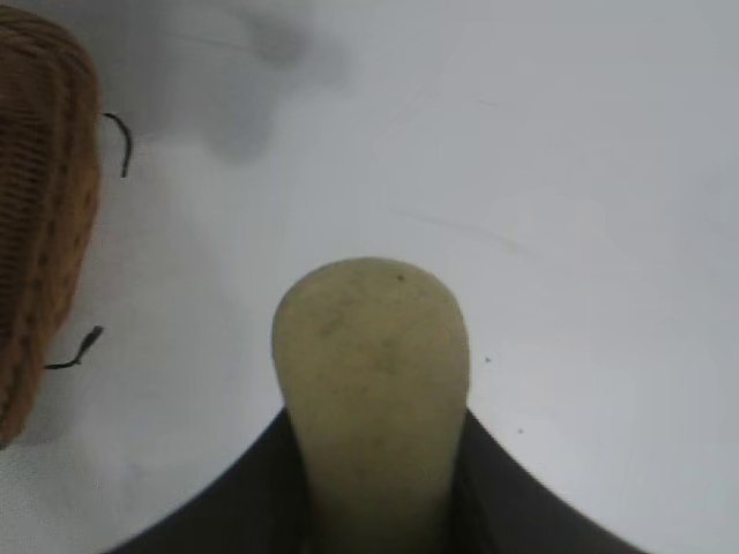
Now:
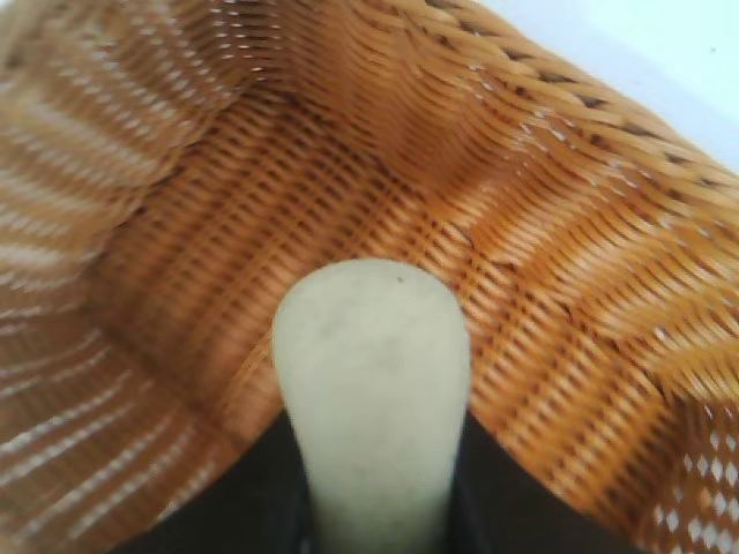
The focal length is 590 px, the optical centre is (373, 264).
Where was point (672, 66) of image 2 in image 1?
out of view
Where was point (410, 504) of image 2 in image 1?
moved
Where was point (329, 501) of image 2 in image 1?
moved
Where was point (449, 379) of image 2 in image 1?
moved
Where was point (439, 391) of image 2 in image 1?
moved
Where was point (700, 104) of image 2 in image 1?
out of view
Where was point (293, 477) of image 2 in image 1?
on the gripper
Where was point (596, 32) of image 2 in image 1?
out of view
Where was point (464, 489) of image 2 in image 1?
on the gripper
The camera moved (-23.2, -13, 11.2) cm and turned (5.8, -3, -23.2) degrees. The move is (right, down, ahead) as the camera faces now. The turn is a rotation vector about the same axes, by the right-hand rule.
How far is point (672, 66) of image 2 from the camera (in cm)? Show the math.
In image 1: out of view, so can't triangulate
Depth: about 27.4 cm
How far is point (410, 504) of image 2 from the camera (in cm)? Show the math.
In image 1: it moved, so can't triangulate
Depth: about 8.1 cm
